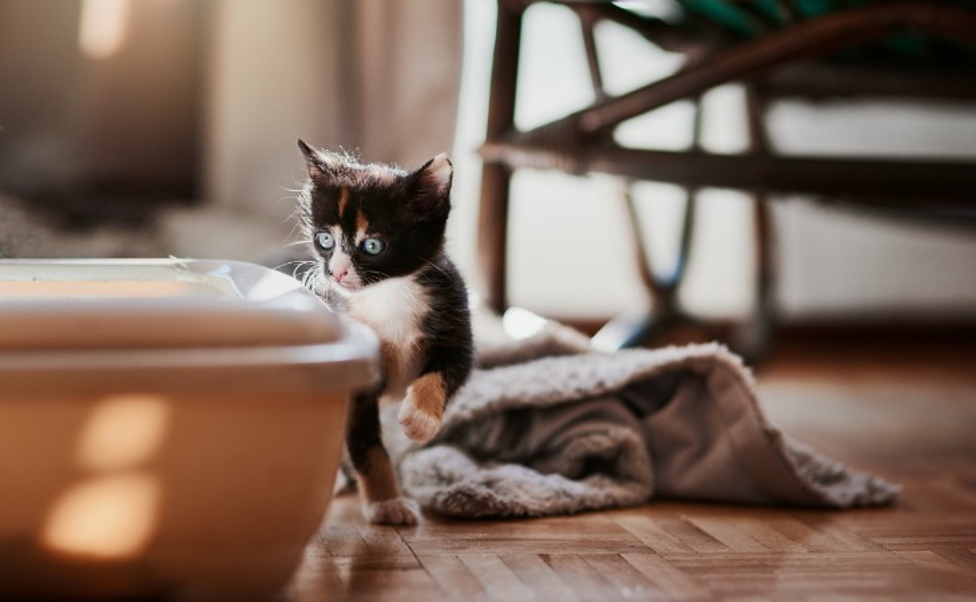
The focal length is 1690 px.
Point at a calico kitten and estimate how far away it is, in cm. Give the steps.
Location: (392, 301)
Edges: (376, 165), (416, 521)
Size in pixels = √((416 - 376)² + (521 - 165)²) = 358 px
Physical size ≈ 16.4 cm
Distance from the camera = focal length · physical size / size in pixels = 1690 · 16.4 / 358 = 77.4 cm
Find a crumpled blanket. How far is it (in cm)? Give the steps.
Location: (615, 435)
Edges: (387, 435), (896, 487)
Size in pixels = √((896 - 387)² + (487 - 435)²) = 512 px
Physical size ≈ 25.3 cm
Distance from the camera = focal length · physical size / size in pixels = 1690 · 25.3 / 512 = 83.5 cm
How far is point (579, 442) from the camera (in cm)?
82.4
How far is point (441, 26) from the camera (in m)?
0.94
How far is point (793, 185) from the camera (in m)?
0.91
